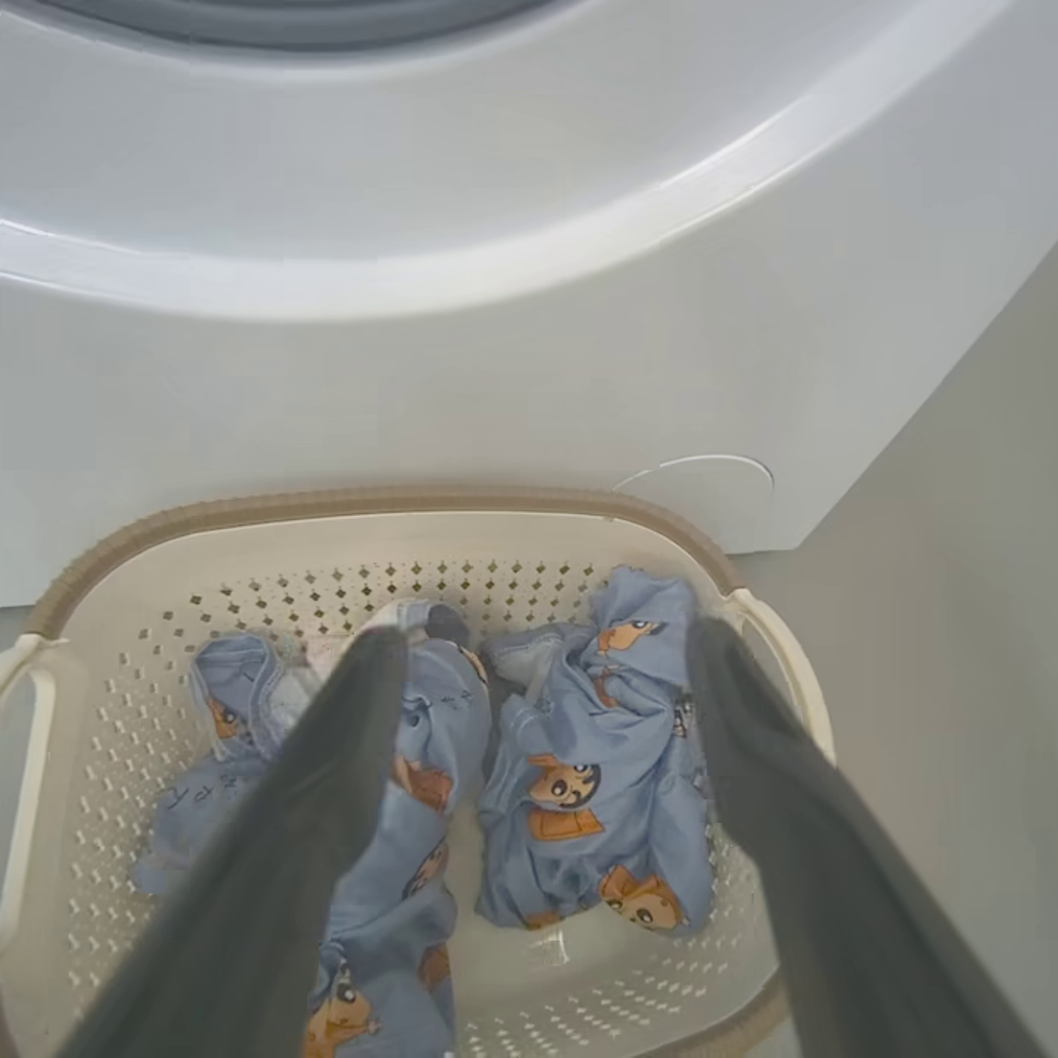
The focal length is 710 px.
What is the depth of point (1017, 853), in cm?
41.1
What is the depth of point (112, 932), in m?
0.27
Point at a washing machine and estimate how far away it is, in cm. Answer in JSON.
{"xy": [360, 366], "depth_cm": 26.5}
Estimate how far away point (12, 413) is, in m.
0.25
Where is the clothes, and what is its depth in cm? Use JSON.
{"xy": [597, 764], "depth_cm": 29.6}
